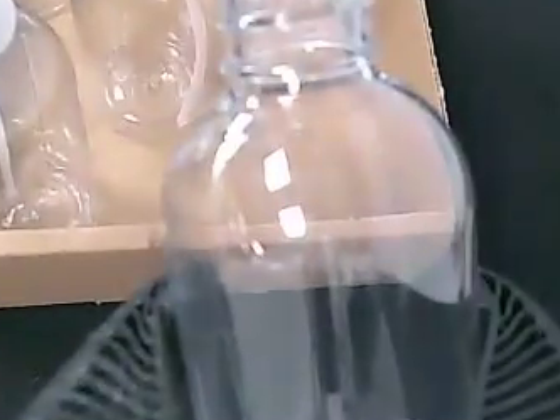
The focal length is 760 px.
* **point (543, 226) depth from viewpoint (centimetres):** 27.4
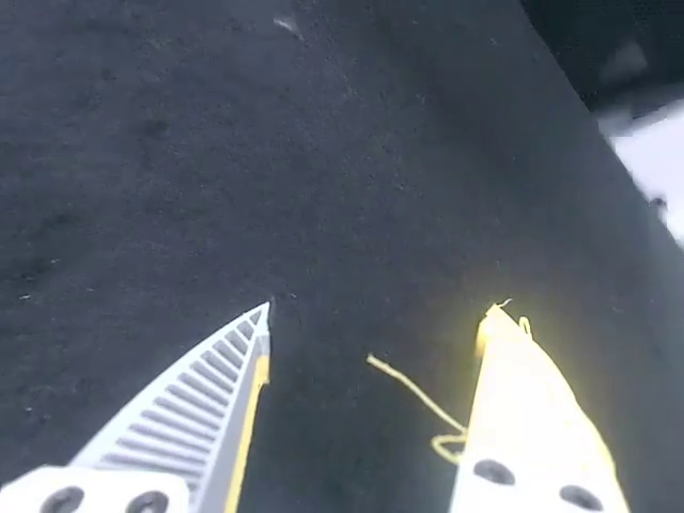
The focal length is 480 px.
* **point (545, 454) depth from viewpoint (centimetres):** 8.1
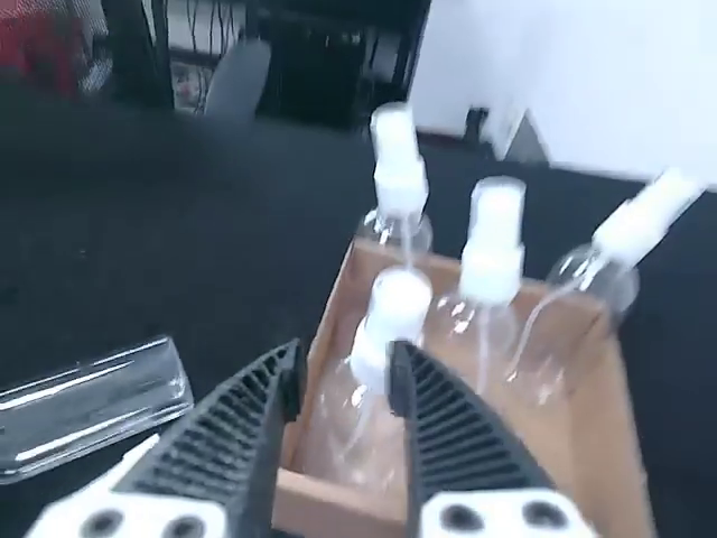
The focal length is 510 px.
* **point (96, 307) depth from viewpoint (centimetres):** 30.7
